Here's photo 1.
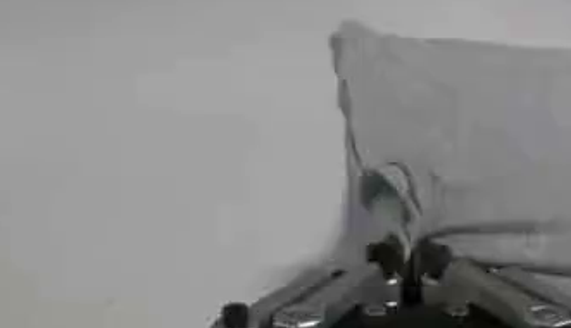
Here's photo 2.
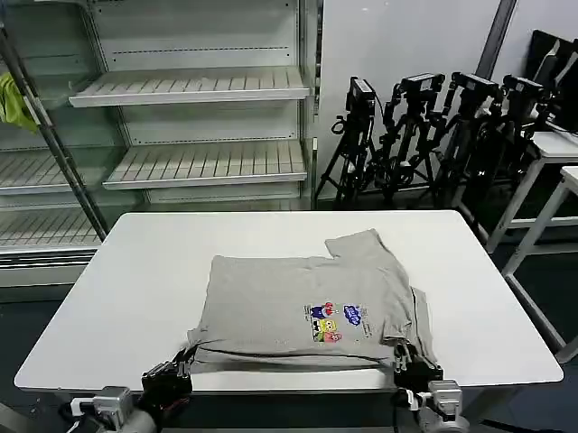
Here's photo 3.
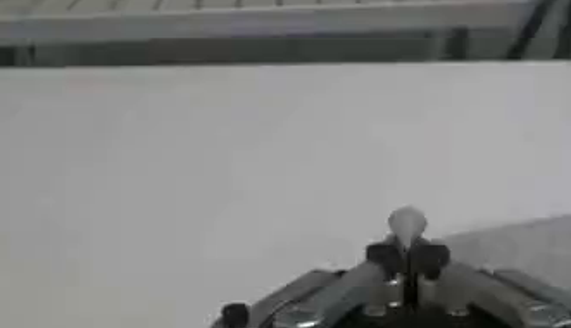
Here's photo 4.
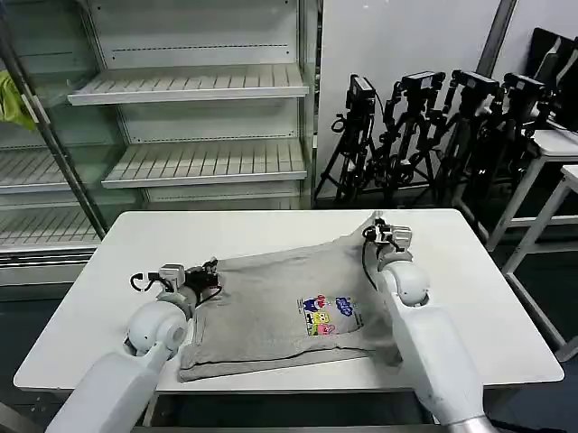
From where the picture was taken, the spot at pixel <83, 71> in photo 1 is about 0.432 m away.
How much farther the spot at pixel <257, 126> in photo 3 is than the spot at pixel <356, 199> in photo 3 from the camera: 0.074 m.
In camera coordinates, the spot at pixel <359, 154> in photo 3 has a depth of 0.355 m.
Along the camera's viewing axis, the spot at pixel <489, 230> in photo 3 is 0.287 m out.
